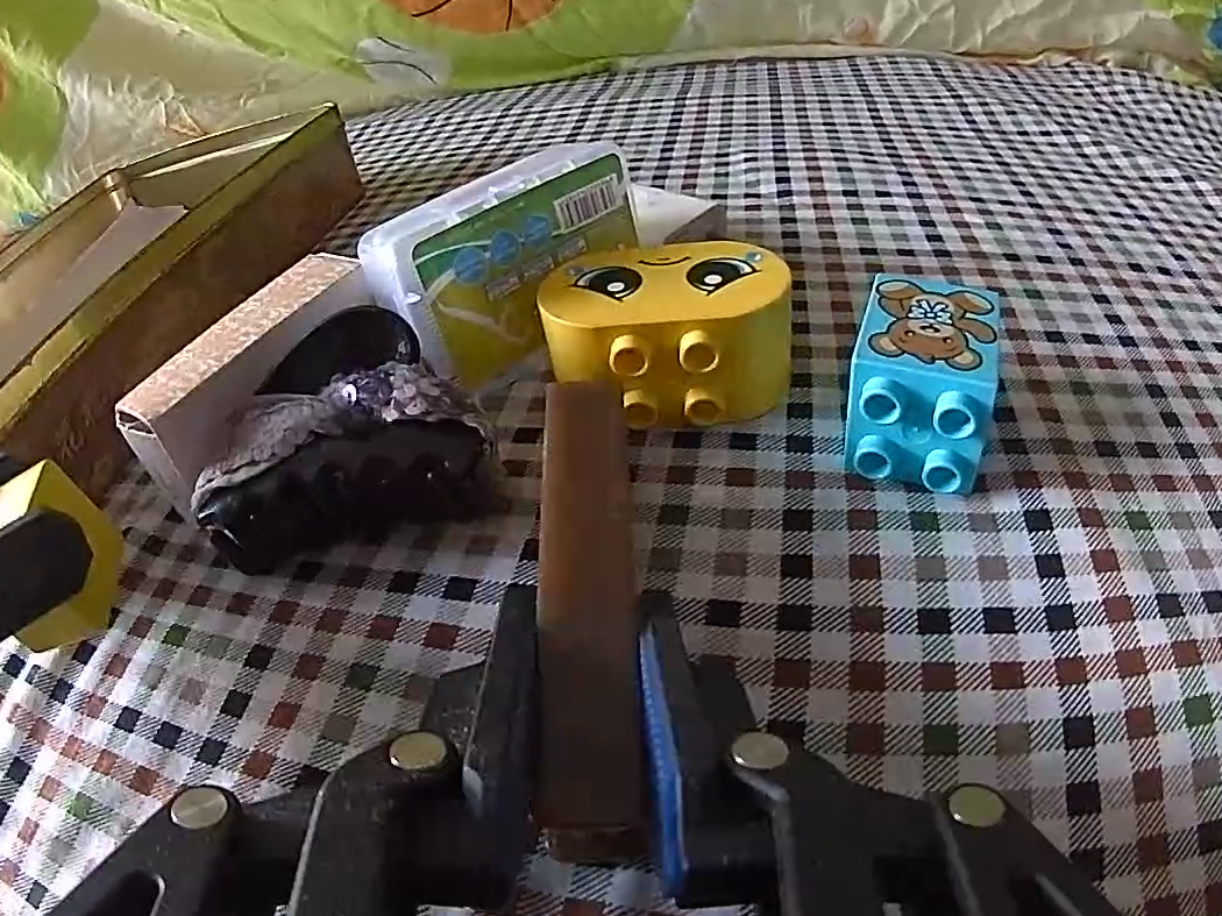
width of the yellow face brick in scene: 6 cm
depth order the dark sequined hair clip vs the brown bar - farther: the dark sequined hair clip
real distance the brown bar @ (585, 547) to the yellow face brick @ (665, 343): 6 cm
